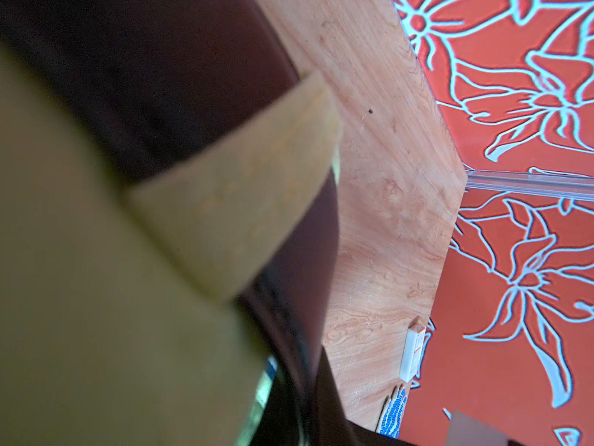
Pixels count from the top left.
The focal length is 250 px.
Question: I'm trying to figure out if the spot at 509,88 or the spot at 316,397 is closer to the camera. Which?
Answer: The spot at 316,397.

Question: I'm trying to figure out if the spot at 537,302 or the spot at 339,86 is closer to the camera. Which?
Answer: The spot at 339,86.

Question: I'm trying to figure out if the spot at 289,393 or the spot at 409,296 is closer to the camera. Which?
Answer: The spot at 289,393.

Question: Compute the depth of the spot at 483,248 in camera coordinates.
Answer: 60.3 cm.

Question: How far off is the spot at 339,86 from the spot at 289,393?
Answer: 22.6 cm.

